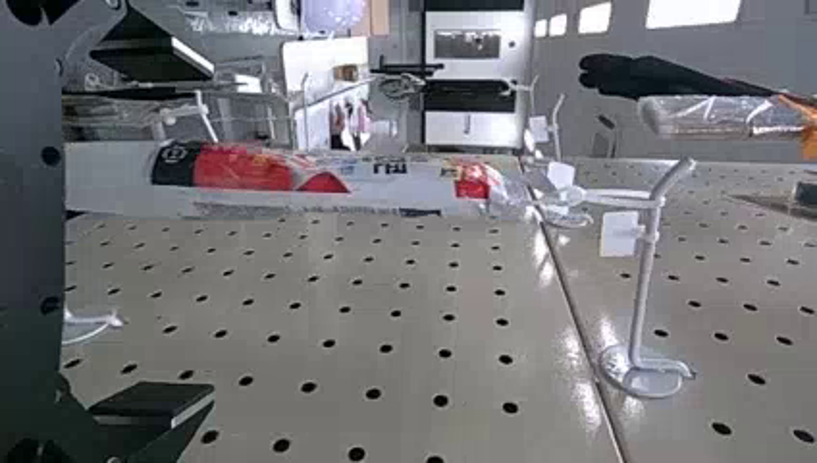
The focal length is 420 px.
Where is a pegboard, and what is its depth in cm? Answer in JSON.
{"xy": [376, 330], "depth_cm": 21.9}
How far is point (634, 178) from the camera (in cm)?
45.6
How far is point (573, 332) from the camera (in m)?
0.219
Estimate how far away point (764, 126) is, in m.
0.277
